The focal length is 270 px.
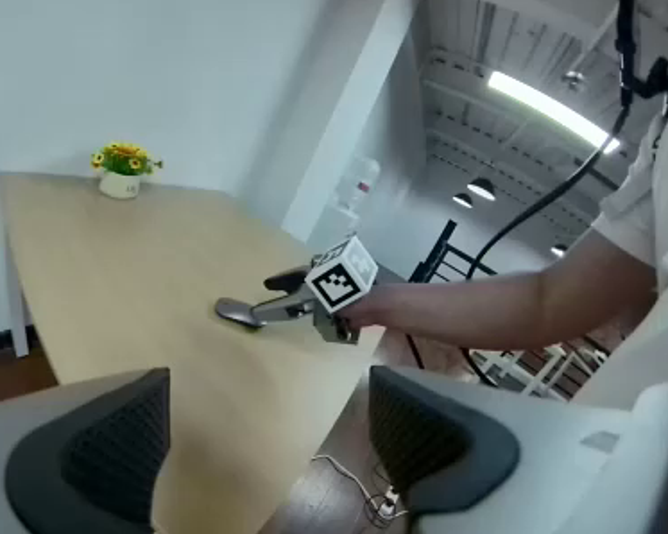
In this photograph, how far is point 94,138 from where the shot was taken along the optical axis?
0.59 m

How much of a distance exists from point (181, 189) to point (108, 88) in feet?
1.66

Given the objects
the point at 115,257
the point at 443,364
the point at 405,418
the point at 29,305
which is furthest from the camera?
the point at 443,364

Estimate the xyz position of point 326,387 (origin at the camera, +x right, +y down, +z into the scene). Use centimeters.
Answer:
(-0.8, 22.5, 48.9)

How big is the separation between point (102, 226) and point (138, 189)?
0.29 m

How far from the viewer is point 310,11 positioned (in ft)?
3.54

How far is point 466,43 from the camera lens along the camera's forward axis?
7.634 feet

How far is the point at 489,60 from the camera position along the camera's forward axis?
2392 mm

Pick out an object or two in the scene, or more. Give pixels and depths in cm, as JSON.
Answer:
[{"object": "mouse", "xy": [239, 312], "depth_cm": 50.1}]

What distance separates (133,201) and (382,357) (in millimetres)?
2492

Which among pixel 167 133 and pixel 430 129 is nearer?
pixel 167 133

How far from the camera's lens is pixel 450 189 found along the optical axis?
15.674 ft

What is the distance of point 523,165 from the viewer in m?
4.03

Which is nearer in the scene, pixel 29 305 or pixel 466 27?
pixel 29 305

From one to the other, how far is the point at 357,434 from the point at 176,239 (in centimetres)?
147.9

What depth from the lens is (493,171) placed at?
4589mm

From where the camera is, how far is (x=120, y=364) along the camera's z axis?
285 millimetres

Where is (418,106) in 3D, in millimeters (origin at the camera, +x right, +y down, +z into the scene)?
(1253, -2196, 3435)
